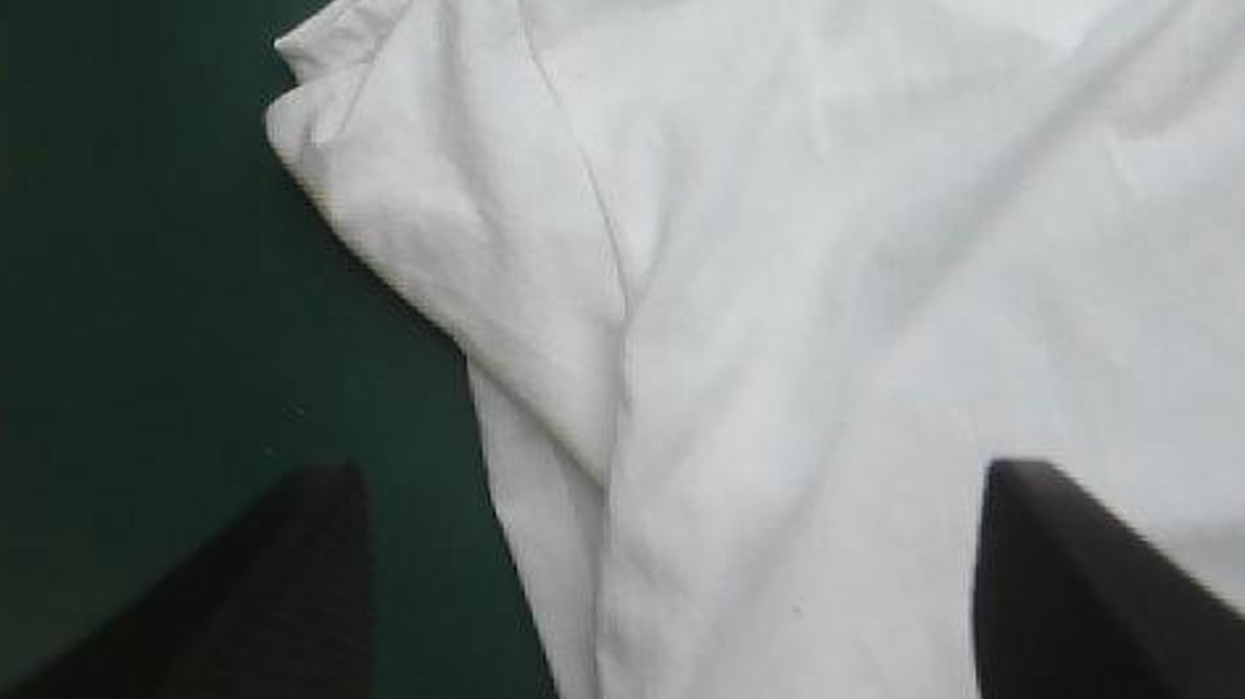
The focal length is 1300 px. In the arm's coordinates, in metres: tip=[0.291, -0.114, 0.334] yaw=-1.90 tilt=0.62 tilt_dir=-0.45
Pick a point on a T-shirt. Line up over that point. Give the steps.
T-shirt: pixel (1027, 77)
Where the gripper would land: (612, 549)
Offset right in the picture ≈ 0.131 m
Offset up in the picture ≈ 0.138 m
Picture right, in the arm's axes = (cos(yaw), sin(yaw)) = (cos(-1.90), sin(-1.90)) = (-0.323, -0.946)
Picture up, in the arm's axes = (-sin(yaw), cos(yaw)) = (0.946, -0.323)
Move = offset right × picture right + offset up × picture up = 0.131 × (-0.323, -0.946) + 0.138 × (0.946, -0.323) = (0.088, -0.168) m
Goal = tip + move = (0.291, -0.114) + (0.088, -0.168) = (0.379, -0.282) m
Distance to move = √(0.088² + (-0.168)²) = 0.190 m
Already lined up (within 0.02 m)? 0.190 ≥ 0.02, so no
